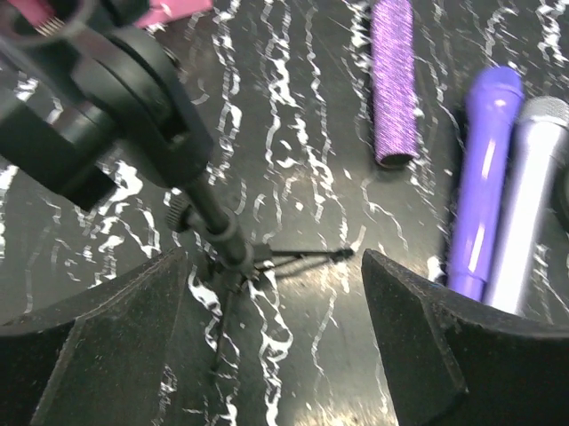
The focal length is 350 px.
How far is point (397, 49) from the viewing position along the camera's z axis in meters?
0.352

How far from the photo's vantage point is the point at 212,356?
299 mm

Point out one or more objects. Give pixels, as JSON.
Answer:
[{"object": "bulky black clip", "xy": [134, 80]}]

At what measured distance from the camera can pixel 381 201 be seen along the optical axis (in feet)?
1.121

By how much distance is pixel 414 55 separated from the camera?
39.6 cm

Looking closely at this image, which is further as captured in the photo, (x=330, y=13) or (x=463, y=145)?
(x=330, y=13)

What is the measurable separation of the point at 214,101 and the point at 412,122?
0.674 feet

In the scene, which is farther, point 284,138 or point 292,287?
point 284,138

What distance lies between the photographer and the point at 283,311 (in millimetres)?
310

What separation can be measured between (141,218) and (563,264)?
1.316ft

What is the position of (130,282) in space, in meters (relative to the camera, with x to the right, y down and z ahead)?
(-0.043, 0.020, 0.102)

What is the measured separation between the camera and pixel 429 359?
0.086 metres

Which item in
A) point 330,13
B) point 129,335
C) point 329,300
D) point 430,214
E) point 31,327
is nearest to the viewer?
point 31,327

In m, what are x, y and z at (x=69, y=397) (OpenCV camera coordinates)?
(-0.040, 0.035, 0.067)

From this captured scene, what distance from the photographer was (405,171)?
351mm

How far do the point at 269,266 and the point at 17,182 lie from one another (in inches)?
10.70

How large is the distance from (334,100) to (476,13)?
0.217 m

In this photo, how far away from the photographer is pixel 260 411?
286mm
